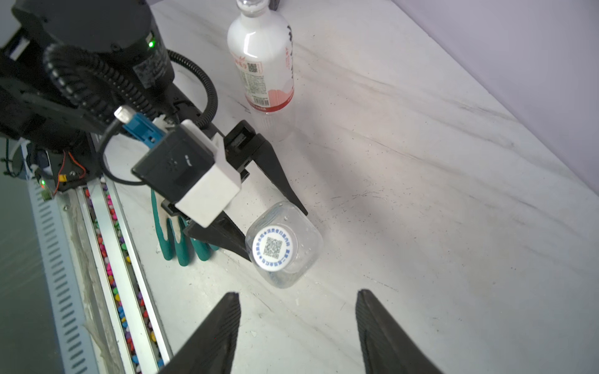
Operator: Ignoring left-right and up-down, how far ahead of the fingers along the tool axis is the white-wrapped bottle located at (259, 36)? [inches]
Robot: Roughly 7.7 in.
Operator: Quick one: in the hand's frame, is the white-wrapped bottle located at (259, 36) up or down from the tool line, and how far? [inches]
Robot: You'd move 4.6 in up.
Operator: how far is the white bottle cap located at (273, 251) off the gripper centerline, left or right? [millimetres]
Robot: Roughly 17 mm to the left.
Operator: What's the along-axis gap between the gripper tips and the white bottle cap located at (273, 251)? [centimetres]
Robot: Looks like 4.9 cm.
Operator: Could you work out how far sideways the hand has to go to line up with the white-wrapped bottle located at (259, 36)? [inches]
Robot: Probably 1.6 in to the left.
